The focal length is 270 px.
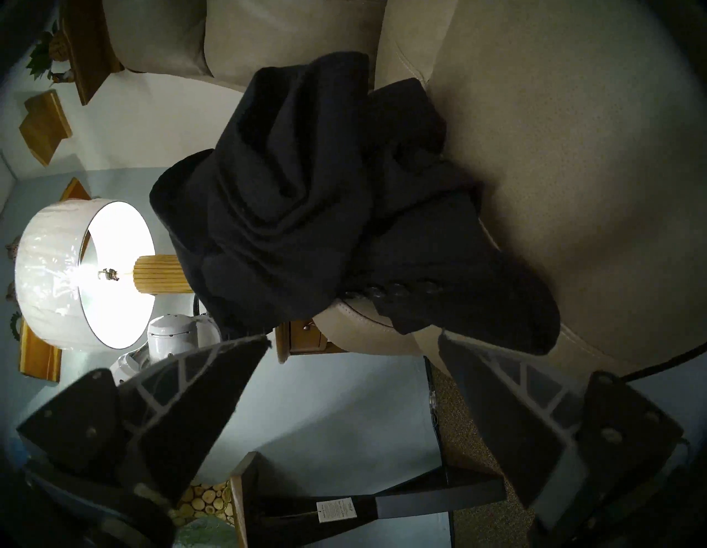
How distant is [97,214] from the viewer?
60.9 cm

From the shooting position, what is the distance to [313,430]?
0.986 metres

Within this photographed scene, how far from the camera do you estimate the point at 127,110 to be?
1034 millimetres

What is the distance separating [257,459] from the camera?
2.836 ft

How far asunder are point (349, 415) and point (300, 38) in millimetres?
1171

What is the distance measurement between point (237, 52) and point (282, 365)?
102.3 centimetres

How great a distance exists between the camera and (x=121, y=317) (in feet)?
2.615

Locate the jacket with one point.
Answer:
[325, 199]

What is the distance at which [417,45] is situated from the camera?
231mm

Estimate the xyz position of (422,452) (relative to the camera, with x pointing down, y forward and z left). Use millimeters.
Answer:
(752, 1020, -297)

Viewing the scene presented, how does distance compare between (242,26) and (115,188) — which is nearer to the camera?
(242,26)

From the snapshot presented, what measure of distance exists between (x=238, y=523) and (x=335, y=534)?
274mm

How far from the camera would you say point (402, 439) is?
1030 millimetres

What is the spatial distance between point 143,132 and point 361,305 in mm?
1527

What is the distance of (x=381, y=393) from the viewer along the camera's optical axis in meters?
1.102

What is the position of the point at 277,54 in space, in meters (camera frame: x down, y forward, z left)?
(-0.396, 0.447, 0.134)

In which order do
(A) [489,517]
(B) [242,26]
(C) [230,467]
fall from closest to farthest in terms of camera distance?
(B) [242,26]
(A) [489,517]
(C) [230,467]

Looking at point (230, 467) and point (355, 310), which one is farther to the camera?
point (230, 467)
